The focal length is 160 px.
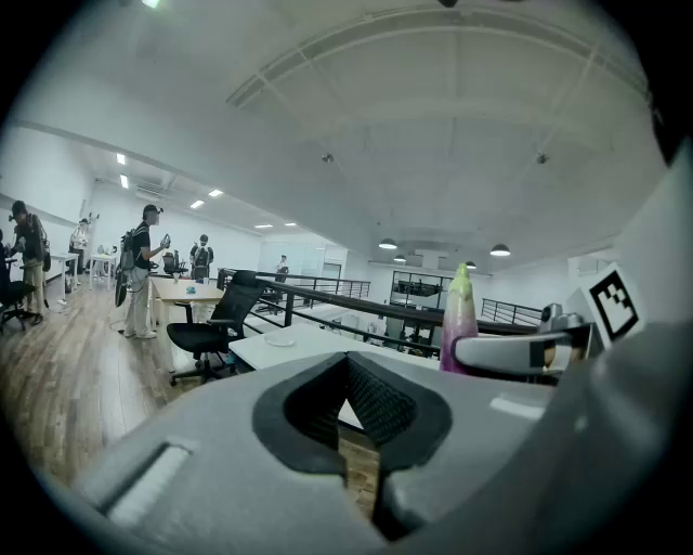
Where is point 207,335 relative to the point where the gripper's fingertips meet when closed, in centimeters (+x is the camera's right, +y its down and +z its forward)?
(-112.2, 42.4, 91.6)

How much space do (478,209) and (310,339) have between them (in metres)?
5.19

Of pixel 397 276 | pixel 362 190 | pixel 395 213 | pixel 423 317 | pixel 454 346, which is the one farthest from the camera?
pixel 397 276

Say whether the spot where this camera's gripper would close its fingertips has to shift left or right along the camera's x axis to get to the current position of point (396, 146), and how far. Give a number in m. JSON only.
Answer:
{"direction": "right", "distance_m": 0.895}

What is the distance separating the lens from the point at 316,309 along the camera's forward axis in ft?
15.46

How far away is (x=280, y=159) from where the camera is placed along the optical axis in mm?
2406

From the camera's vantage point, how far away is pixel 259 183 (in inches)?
90.72

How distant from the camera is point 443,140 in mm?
2074

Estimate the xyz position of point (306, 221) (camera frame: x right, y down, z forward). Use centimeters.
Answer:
(-91.7, -123.4, 356.7)

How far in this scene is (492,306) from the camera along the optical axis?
225.21 inches

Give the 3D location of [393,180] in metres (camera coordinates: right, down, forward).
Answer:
(1.070, -2.204, 3.394)

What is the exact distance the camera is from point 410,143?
233.0 centimetres

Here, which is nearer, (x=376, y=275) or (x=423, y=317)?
(x=423, y=317)

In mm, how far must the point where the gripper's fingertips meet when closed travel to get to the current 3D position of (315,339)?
954

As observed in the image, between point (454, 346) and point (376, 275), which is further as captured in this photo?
point (376, 275)

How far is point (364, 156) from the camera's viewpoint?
2.81 meters

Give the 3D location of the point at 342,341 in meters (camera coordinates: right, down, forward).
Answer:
(-0.030, 0.433, 1.021)

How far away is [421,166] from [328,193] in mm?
2176

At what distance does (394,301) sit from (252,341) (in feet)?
25.58

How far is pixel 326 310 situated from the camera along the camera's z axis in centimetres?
517.1

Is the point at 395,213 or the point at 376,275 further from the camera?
the point at 376,275

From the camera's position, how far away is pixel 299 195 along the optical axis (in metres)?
3.08

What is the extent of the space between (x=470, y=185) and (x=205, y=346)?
5.03 metres

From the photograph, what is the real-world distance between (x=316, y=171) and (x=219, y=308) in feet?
10.31

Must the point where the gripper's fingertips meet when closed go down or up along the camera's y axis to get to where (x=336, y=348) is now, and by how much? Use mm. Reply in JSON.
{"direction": "down", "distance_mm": 370}

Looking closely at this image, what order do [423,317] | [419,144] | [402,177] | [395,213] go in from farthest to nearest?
1. [395,213]
2. [402,177]
3. [419,144]
4. [423,317]

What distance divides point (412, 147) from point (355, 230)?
326.2 centimetres
